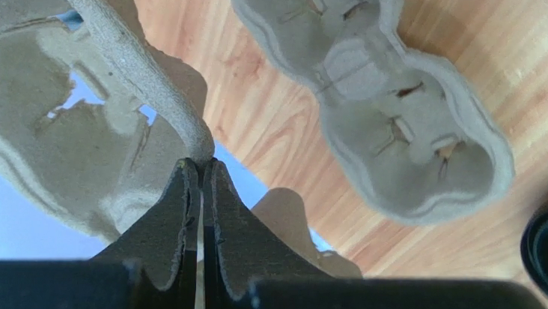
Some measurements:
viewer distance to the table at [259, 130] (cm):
45.1
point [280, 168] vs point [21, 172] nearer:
point [21, 172]
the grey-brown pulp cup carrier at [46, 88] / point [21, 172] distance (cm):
3.2
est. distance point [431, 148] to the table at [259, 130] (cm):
16.1
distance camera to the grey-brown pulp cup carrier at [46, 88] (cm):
17.2
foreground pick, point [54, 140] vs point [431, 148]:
point [54, 140]
